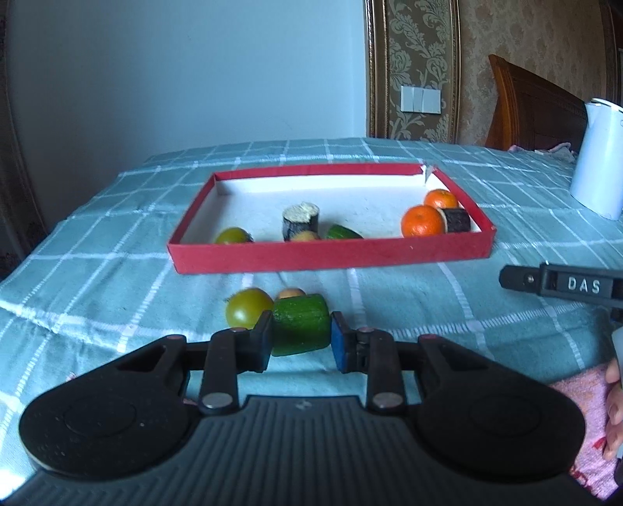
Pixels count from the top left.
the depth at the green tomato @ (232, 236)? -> 25.0 cm.
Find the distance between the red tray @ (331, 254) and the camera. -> 24.4 cm.
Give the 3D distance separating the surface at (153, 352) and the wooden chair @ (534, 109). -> 158.3 cm.
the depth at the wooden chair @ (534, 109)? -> 93.1 cm.
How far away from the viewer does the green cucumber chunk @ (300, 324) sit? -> 14.5 cm.
